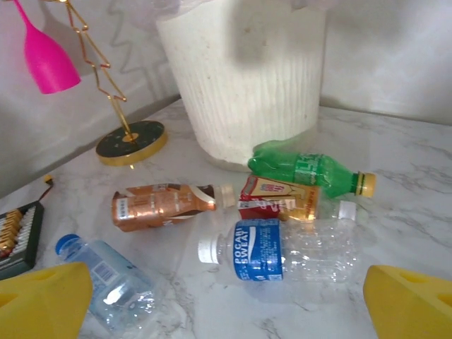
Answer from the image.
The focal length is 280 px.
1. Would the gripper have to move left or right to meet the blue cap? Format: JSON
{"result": "left"}
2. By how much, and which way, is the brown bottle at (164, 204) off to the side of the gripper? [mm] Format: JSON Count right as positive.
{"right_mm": -83}
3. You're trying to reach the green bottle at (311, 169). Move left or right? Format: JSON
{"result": "right"}
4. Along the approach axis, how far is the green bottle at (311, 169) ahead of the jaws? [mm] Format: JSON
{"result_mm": 247}
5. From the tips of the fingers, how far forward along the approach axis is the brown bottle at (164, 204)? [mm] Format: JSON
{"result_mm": 241}
